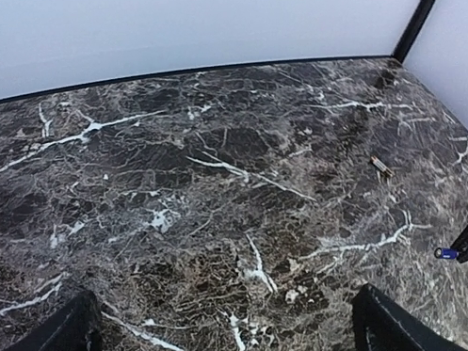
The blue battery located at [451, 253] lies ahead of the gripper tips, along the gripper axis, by 0.108 m.
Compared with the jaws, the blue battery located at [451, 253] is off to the right.
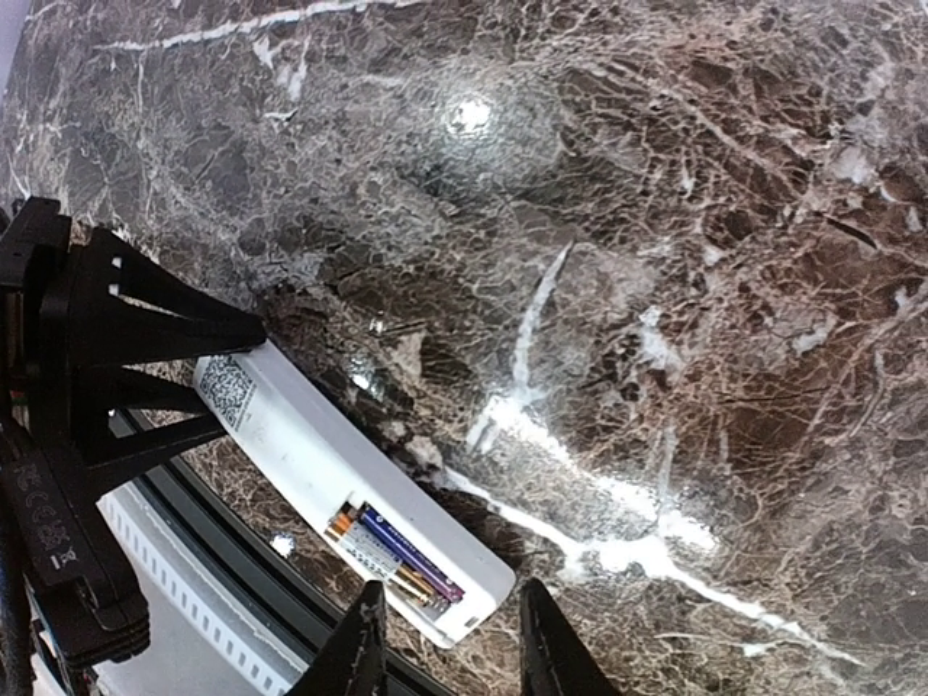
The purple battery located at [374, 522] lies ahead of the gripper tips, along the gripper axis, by 0.054 m.
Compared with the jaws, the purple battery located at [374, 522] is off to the left.
